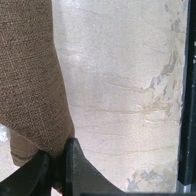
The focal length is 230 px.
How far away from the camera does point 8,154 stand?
183 mm

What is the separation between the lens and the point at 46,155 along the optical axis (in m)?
0.118

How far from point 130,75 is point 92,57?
4.2 centimetres

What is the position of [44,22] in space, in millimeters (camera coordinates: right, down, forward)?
(-26, -36, 110)

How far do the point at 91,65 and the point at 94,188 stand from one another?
0.424 ft

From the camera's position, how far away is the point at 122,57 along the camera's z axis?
206 millimetres

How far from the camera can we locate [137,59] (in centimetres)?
21.4

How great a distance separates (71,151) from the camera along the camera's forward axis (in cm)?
11.9

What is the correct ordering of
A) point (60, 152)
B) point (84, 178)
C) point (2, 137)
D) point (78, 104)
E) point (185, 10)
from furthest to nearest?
point (185, 10)
point (78, 104)
point (2, 137)
point (60, 152)
point (84, 178)

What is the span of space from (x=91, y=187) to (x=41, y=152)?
1.88 inches

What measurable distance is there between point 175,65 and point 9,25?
17.7 cm

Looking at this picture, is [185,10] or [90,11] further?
[185,10]

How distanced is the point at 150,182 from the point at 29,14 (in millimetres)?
230

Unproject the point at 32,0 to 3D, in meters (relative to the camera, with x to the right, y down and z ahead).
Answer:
(-0.029, -0.043, 0.102)

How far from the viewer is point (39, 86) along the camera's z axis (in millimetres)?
112

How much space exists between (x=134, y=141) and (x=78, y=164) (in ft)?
0.462

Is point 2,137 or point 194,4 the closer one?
point 2,137

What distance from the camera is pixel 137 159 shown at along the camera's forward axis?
248mm

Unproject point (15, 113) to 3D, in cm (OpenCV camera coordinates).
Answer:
(-4.0, 0.8, 10.9)

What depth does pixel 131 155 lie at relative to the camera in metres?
0.243

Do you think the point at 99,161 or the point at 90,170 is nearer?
the point at 90,170

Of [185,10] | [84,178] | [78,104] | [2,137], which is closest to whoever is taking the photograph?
[84,178]

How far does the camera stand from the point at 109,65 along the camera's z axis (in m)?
0.203
